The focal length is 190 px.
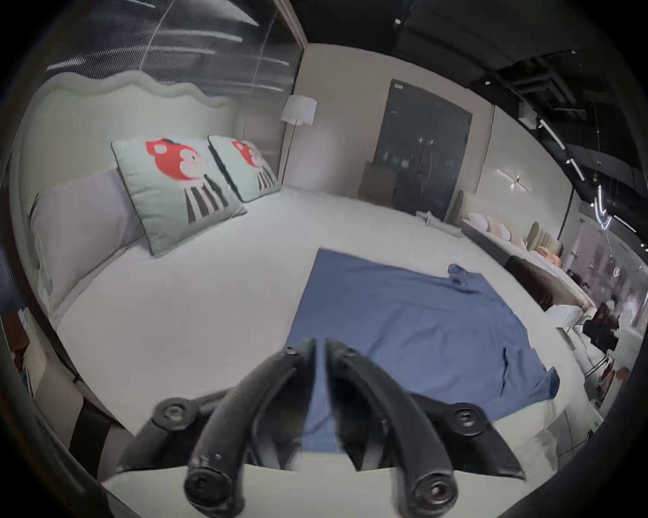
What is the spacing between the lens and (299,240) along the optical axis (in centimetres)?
57.8

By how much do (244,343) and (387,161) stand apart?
9.828 feet

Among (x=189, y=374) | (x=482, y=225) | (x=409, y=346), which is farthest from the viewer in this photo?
(x=482, y=225)

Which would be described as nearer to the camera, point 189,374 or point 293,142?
point 189,374

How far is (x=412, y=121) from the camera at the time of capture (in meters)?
2.193

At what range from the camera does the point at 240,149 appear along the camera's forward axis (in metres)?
0.824

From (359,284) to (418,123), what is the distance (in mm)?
3044

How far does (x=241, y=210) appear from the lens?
67.0 centimetres

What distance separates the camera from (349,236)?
685 millimetres

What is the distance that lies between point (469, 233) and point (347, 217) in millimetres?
2432

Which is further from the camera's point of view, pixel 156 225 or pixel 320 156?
pixel 320 156

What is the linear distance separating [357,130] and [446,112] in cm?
150.8

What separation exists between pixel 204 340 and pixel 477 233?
2985mm

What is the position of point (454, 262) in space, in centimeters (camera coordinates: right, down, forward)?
(55.2, 1.6, 69.5)

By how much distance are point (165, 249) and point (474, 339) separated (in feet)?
2.498

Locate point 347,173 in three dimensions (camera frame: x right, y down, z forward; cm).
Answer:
(33.7, -126.8, 267.5)

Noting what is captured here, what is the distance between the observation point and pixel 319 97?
216.7cm

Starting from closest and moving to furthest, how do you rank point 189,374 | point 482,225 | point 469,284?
point 189,374 → point 469,284 → point 482,225

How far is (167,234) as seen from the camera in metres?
0.379

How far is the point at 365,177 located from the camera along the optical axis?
1902 mm

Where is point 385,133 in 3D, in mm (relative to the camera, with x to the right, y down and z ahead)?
(905, -1846, 2352)

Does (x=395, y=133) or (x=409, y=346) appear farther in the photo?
(x=395, y=133)

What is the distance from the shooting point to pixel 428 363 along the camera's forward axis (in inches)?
10.22
